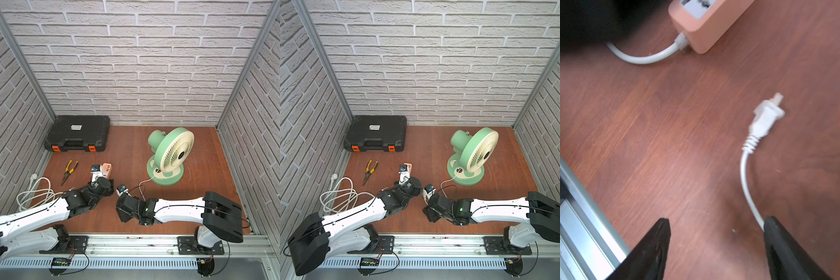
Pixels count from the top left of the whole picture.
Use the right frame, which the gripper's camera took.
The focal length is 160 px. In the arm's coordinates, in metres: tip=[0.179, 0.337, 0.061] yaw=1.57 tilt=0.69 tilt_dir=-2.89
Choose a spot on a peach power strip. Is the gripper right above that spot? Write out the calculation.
Peach power strip: pixel (707, 21)
Where the gripper would land: (731, 208)
Gap right in the image ≈ -0.018 m
Gap up in the image ≈ 0.164 m
Image right, in the arm's axes = (cos(yaw), sin(yaw)) = (cos(1.57), sin(1.57)) = (0.001, 1.000)
Image up, in the arm's axes = (-sin(yaw), cos(yaw)) = (-1.000, 0.001)
Move = gap right * image right + gap up * image up = -0.018 * (0.001, 1.000) + 0.164 * (-1.000, 0.001) = (-0.164, -0.018) m
Target = tip + move = (0.179, 0.337) + (-0.164, -0.018) = (0.015, 0.319) m
Distance to move = sqrt((-0.164)^2 + (-0.018)^2) = 0.165 m
Lined up (within 0.02 m)? 0.165 >= 0.02, so no
